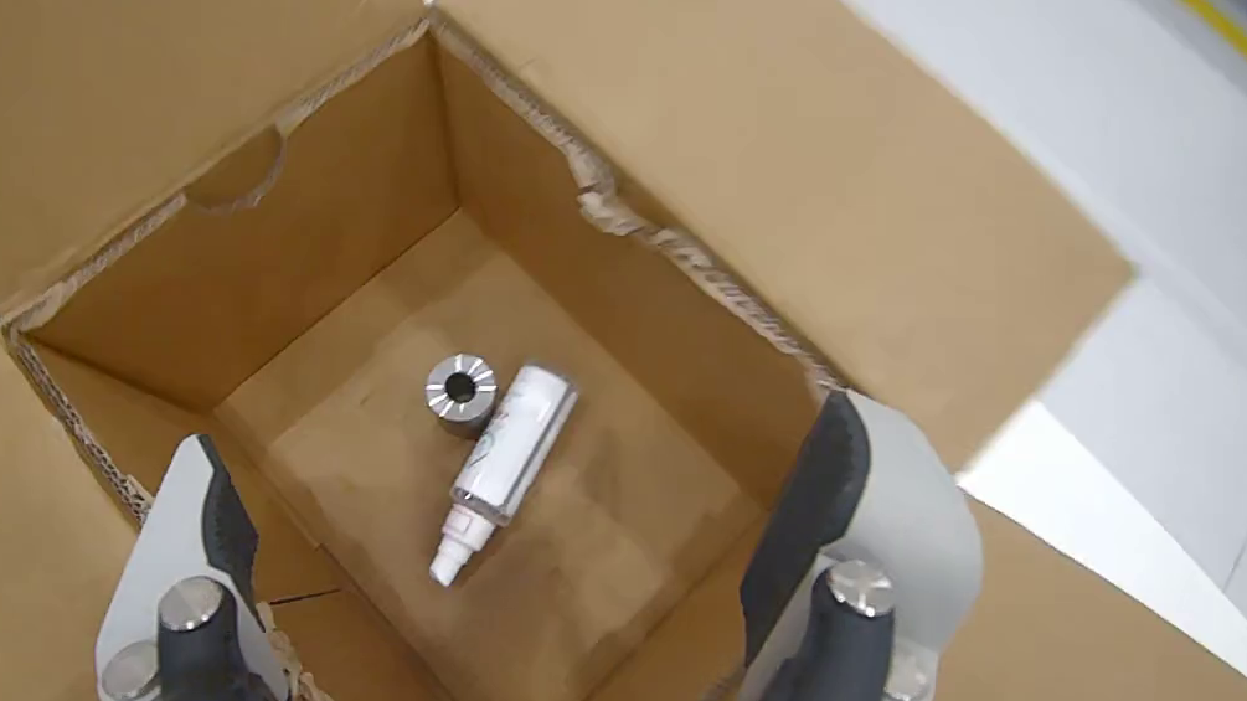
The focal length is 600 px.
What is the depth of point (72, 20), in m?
0.21
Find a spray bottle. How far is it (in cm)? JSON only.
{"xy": [509, 449], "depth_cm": 33.6}
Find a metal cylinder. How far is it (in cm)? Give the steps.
Location: (457, 391)
Opposite edges: (444, 425), (479, 356)
Size in the image = √((479 − 444)² + (425 − 356)²) = 77 px
Actual size ≈ 4.2 cm
Distance from the camera = focal length × actual size ÷ size in the image = 600 × 4.2 ÷ 77 = 32.7 cm
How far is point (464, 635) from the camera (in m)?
0.35
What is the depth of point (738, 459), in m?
0.35
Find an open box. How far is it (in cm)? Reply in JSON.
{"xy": [758, 129], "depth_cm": 25.2}
